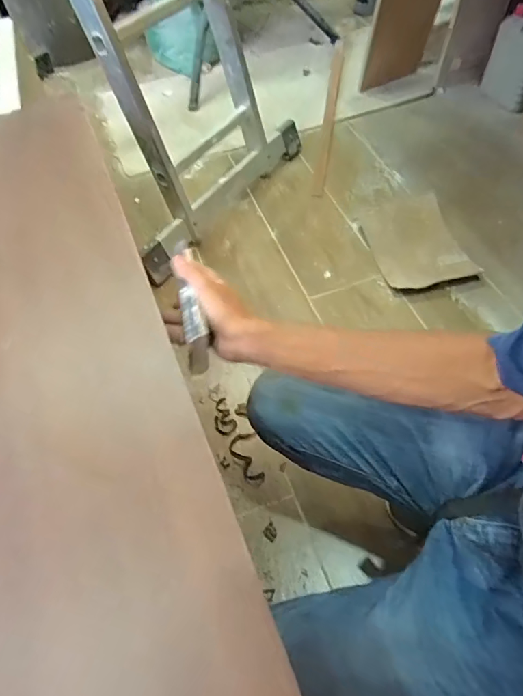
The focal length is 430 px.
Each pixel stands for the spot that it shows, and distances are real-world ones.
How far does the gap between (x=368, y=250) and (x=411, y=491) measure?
728mm

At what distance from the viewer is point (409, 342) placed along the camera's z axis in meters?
0.403

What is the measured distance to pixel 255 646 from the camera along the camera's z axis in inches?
11.79

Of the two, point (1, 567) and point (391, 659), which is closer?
point (1, 567)

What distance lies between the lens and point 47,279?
1.605 feet

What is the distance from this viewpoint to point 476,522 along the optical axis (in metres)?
0.438

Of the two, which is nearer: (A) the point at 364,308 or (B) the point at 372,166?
(A) the point at 364,308

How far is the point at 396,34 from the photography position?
1.281m

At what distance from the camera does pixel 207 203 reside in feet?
3.791

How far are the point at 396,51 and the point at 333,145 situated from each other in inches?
13.90

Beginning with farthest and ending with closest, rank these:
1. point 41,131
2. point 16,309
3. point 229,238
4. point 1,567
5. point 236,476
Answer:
point 229,238 > point 236,476 > point 41,131 > point 16,309 > point 1,567

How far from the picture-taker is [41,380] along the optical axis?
42.4cm

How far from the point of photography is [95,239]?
1.694ft

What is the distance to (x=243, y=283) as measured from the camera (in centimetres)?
108.5

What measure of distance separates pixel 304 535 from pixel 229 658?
0.475 meters

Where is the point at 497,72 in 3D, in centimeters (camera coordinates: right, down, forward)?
(70.8, -83.0, 128.3)

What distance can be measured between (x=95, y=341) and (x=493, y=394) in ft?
1.267

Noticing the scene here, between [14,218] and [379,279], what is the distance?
30.18 inches

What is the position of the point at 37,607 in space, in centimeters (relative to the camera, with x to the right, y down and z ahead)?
(-16.2, 18.8, 31.4)

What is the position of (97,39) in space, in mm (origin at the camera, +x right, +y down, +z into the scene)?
(-303, -572, 795)

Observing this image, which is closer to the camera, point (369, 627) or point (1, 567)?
point (1, 567)

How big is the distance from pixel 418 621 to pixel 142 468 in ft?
1.027

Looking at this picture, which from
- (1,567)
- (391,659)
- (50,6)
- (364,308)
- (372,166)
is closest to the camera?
(1,567)
